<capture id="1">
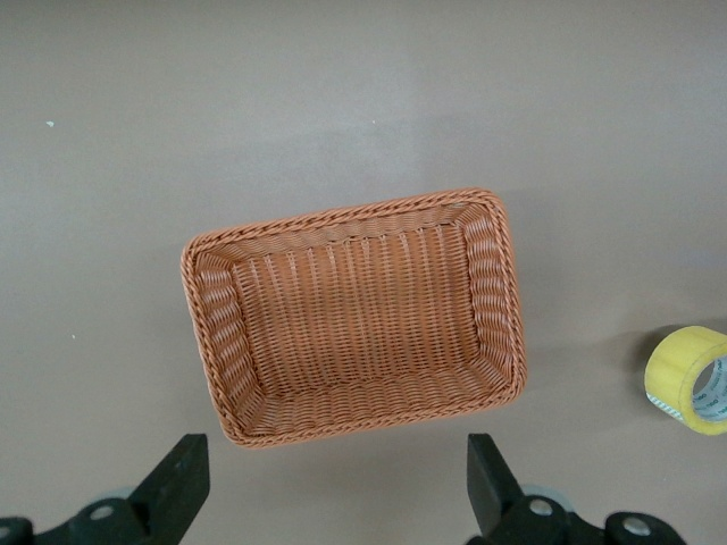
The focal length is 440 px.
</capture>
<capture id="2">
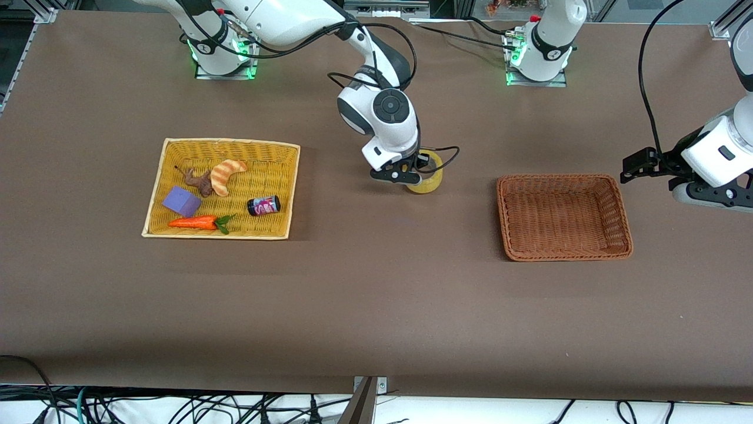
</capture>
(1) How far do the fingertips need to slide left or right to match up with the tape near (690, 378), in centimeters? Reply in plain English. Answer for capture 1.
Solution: The lateral move that lines the hand up with the tape near (690, 378) is 34.3 cm to the right.
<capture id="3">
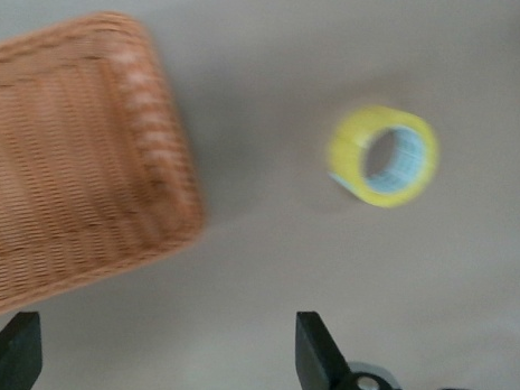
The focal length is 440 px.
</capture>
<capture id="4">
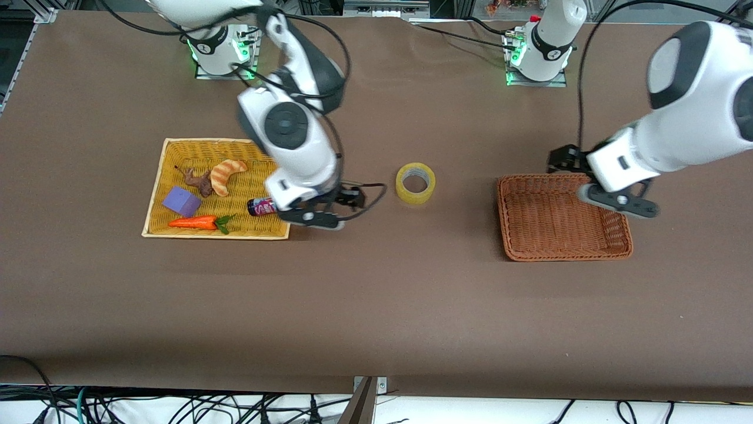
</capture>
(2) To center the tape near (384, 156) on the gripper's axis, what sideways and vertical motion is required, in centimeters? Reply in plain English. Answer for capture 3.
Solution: The end effector points straight at the tape near (384, 156) after shifting 22.5 cm to the right and 3.4 cm up.
